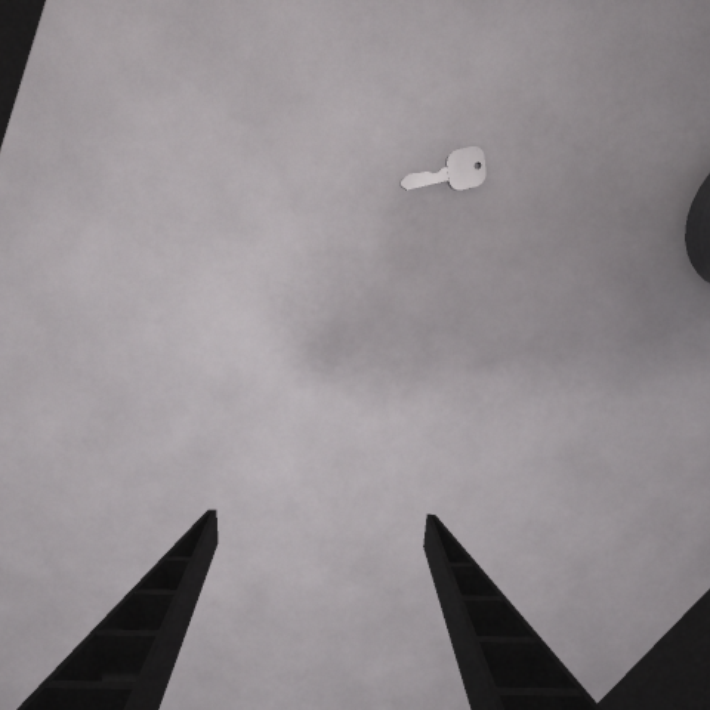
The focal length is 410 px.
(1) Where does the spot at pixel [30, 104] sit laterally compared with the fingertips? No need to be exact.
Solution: Left 0.16 metres
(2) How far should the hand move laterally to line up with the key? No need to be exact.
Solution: Right 0.07 metres
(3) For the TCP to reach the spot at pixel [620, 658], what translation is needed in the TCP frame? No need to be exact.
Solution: Right 0.25 metres, then down 0.24 metres, then forward 0.13 metres
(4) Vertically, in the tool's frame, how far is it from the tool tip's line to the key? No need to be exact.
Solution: Up 0.14 metres
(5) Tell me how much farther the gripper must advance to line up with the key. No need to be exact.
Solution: 0.12 metres
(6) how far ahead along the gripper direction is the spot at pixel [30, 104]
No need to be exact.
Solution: 0.12 metres
